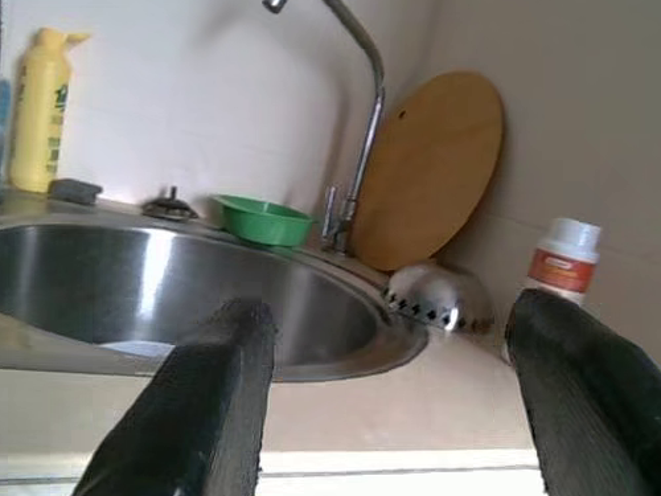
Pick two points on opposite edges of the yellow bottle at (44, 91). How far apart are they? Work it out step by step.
Physical size ≈ 18.4 cm
Endpoints: (21, 189), (59, 31)
Size in pixels = √((59 - 21)² + (189 - 31)²) = 163 px
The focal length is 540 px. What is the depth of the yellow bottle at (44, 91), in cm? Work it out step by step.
Depth = focal length × physical size / size in pixels = 540 × 18.4 / 163 = 61.0 cm
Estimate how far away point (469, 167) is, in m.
0.633
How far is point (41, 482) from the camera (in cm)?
20.3
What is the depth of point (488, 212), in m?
0.620
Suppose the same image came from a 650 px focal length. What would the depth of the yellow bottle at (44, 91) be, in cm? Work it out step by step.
Depth = focal length × physical size / size in pixels = 650 × 18.4 / 163 = 73.4 cm
